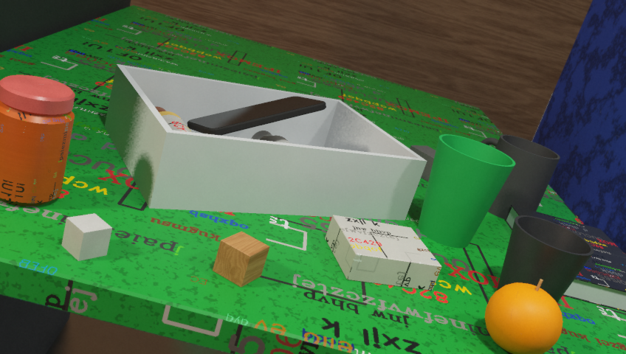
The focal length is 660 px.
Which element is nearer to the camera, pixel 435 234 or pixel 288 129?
pixel 435 234

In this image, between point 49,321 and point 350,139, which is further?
point 49,321

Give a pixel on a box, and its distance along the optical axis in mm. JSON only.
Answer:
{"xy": [382, 254], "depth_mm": 589}

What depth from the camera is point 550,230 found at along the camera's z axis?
65.7cm

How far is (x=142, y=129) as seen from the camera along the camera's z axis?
63.4 cm

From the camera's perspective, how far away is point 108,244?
503 mm

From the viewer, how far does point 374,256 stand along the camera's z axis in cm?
58.0

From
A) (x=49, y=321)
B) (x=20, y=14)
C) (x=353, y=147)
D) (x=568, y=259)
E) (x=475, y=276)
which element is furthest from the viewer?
(x=49, y=321)

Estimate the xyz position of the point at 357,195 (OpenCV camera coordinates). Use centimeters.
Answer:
(4.8, 2.0, 71.0)

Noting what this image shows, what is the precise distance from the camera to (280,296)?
0.526 metres

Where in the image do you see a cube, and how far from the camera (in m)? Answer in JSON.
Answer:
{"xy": [86, 237], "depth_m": 0.484}

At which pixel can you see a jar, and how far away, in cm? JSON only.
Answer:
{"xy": [33, 139], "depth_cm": 51.3}

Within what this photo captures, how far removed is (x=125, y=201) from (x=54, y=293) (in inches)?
5.59

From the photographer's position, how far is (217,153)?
0.608 m

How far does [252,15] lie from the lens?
9.471 feet

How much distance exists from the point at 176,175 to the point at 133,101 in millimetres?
115

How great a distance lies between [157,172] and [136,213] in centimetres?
4.1

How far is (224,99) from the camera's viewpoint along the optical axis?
804 millimetres

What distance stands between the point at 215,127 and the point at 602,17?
1105 millimetres

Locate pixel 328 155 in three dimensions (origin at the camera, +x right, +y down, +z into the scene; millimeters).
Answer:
(16, -22, 668)
